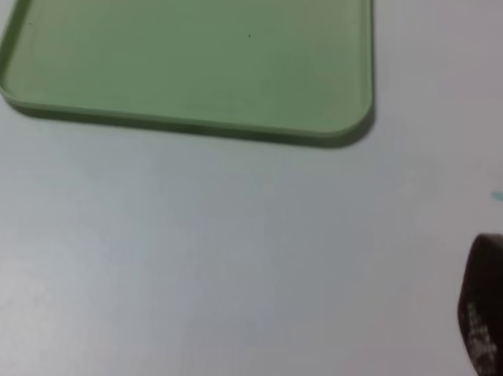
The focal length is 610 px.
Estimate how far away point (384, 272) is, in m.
0.362
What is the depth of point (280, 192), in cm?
39.1
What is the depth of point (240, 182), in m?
0.395
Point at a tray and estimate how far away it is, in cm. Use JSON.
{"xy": [190, 6], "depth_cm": 47.5}
